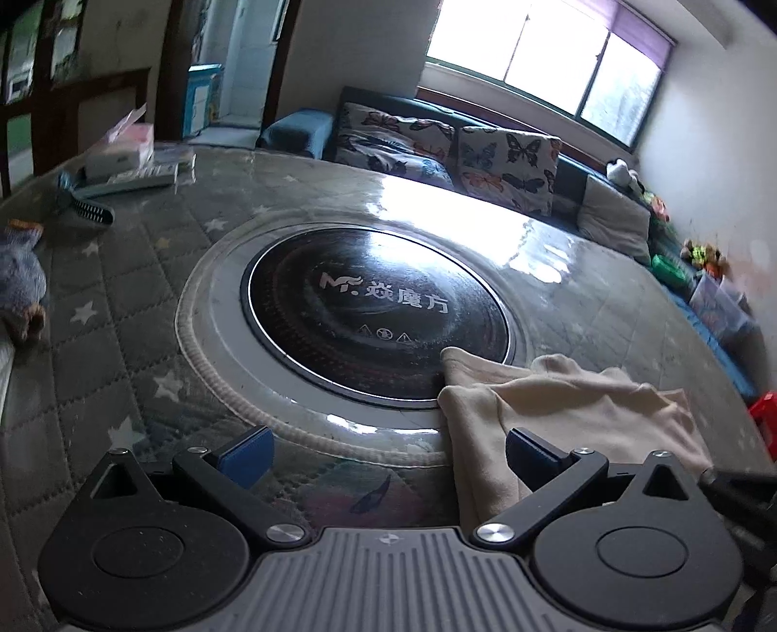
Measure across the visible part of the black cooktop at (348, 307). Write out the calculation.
Actual size ≈ 20.8 cm
Opposite edges: (248, 271), (492, 359)
Apparent size = √((492 − 248)² + (359 − 271)²) = 259 px
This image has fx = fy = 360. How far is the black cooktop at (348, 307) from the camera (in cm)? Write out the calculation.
Distance from the camera = focal length × actual size ÷ apparent size = 360 × 20.8 ÷ 259 = 28.9 cm
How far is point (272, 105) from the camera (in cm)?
168.8
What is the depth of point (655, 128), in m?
2.041
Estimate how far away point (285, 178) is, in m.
0.435
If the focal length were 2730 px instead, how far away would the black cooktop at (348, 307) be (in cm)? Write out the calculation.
Distance from the camera = focal length × actual size ÷ apparent size = 2730 × 20.8 ÷ 259 = 219.2 cm
